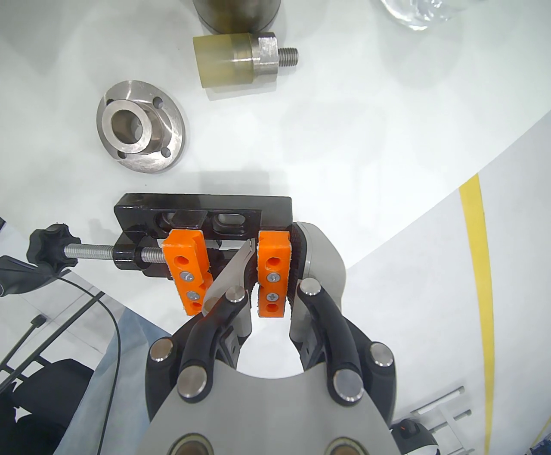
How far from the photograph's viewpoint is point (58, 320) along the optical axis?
929 millimetres

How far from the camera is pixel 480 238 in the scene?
98.5 centimetres

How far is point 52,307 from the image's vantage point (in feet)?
2.928

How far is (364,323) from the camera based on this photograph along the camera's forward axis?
39.52 inches

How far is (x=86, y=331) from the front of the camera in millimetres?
990

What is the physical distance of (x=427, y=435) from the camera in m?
1.252

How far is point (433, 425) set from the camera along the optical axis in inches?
56.56

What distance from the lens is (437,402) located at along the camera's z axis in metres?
1.337
